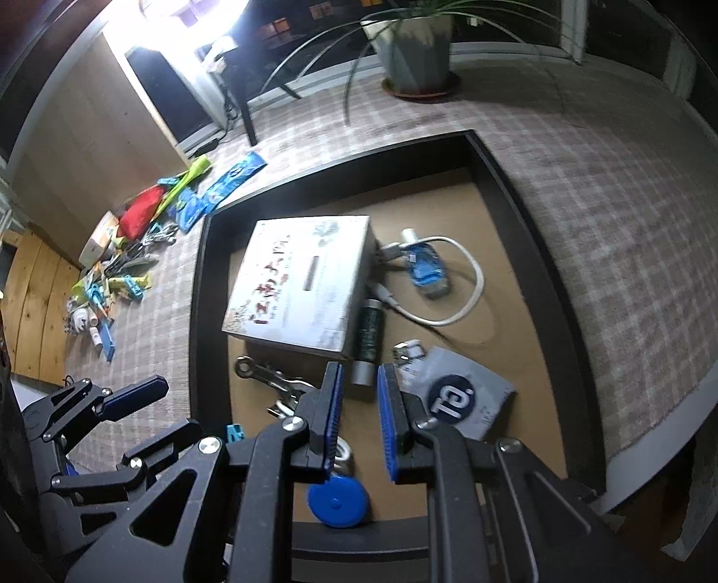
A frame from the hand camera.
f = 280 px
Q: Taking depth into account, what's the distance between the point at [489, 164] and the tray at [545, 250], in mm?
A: approx. 86 mm
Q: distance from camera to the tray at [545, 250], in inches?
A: approx. 6.0 in
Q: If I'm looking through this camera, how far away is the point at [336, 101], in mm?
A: approx. 354 mm
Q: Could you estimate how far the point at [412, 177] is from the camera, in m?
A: approx. 0.249 m
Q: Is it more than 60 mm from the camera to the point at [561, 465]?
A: yes
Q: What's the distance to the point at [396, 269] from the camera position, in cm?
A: approx. 22.3 cm
